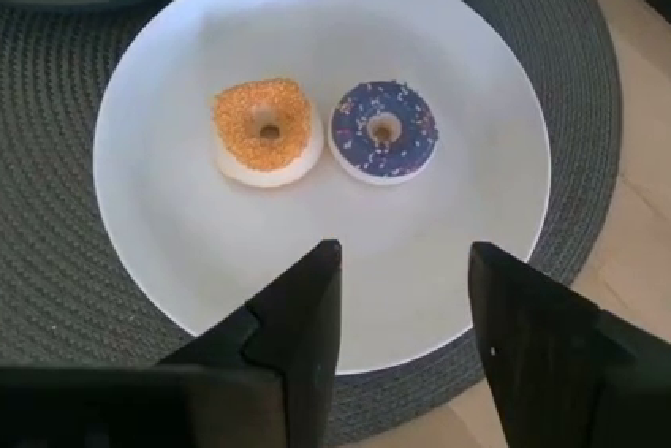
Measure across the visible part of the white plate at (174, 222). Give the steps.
Actual span ~ 19.6 cm
Edge pixels: (103, 98), (544, 220)
Apparent span = sqrt((544 - 103)**2 + (220 - 98)**2) = 458 px
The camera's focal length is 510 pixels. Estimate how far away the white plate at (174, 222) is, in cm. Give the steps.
Distance from the camera = focal length * actual span / apparent span = 510 * 19.6 / 458 = 21.8 cm
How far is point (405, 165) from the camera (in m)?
0.23
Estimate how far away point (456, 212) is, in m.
0.24
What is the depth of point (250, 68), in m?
0.25
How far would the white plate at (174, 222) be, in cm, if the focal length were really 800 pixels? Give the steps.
Distance from the camera = focal length * actual span / apparent span = 800 * 19.6 / 458 = 34.2 cm
